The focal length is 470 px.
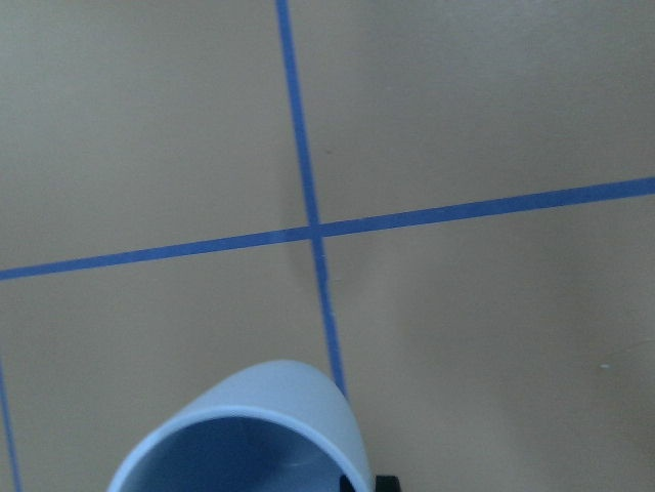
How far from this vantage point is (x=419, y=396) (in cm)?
36.8

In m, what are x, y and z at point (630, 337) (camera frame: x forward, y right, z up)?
(0.306, 0.197, -0.061)

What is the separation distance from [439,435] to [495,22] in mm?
301

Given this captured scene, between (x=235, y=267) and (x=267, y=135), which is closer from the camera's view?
(x=267, y=135)

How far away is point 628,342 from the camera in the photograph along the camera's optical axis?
0.31 metres

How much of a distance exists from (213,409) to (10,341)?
1.723ft

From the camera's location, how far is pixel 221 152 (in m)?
0.41

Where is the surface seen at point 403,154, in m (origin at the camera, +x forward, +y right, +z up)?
(0.350, 0.056, 0.067)

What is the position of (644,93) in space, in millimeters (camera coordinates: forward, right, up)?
(288, 194, 92)

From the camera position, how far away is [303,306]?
39.8 cm

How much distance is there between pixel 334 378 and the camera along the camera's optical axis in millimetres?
392

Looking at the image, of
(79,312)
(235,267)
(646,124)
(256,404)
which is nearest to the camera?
(256,404)

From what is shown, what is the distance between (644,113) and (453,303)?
0.561ft

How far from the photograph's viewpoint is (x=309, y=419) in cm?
15.9

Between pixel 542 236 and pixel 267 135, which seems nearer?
pixel 542 236

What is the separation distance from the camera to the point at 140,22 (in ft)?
1.41

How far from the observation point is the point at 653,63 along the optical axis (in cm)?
28.4

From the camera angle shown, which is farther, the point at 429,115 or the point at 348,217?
the point at 348,217

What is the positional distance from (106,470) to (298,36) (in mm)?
479

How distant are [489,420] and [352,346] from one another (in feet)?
0.38

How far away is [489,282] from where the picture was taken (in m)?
0.34

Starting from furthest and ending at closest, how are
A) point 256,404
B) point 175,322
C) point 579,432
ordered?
point 175,322
point 579,432
point 256,404

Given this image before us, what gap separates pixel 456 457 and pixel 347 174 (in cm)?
23.3
